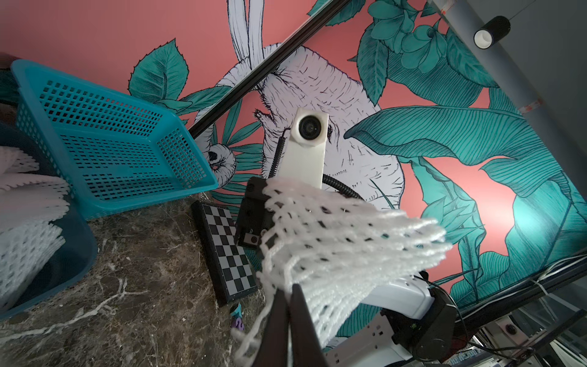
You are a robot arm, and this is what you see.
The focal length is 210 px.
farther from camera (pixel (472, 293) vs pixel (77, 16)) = pixel (472, 293)
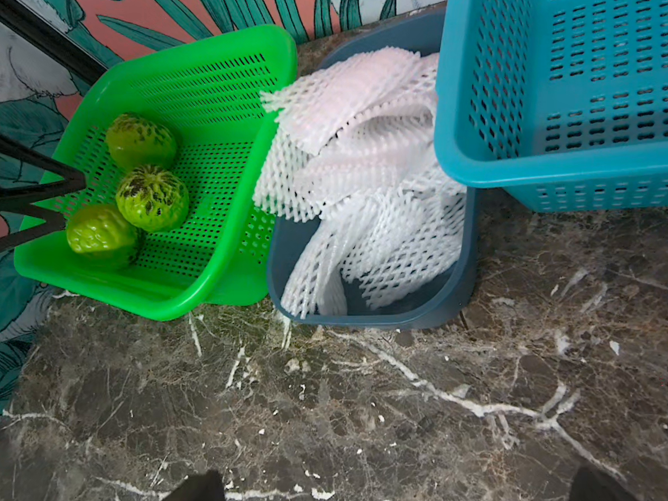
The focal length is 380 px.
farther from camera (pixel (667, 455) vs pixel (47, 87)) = pixel (47, 87)
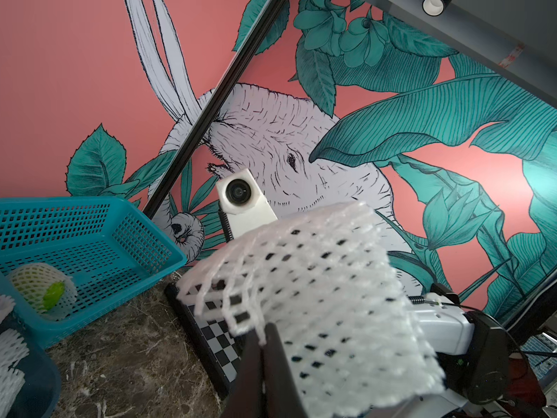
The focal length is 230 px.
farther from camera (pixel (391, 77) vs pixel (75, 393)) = pixel (391, 77)
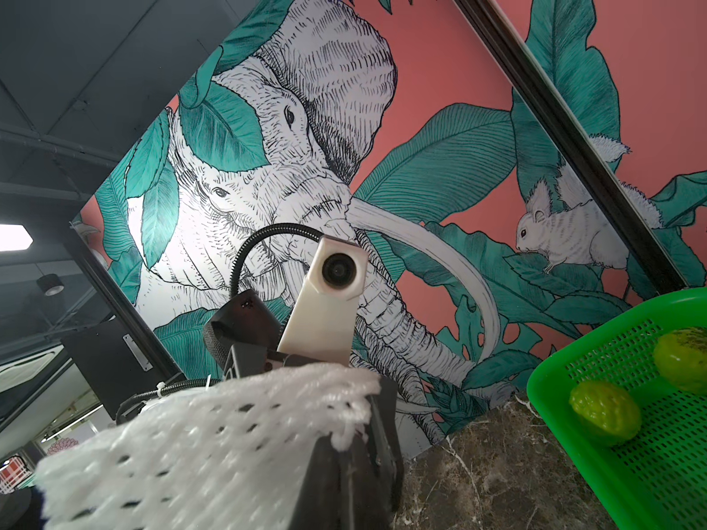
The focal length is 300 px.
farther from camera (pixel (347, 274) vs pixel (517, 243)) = pixel (517, 243)
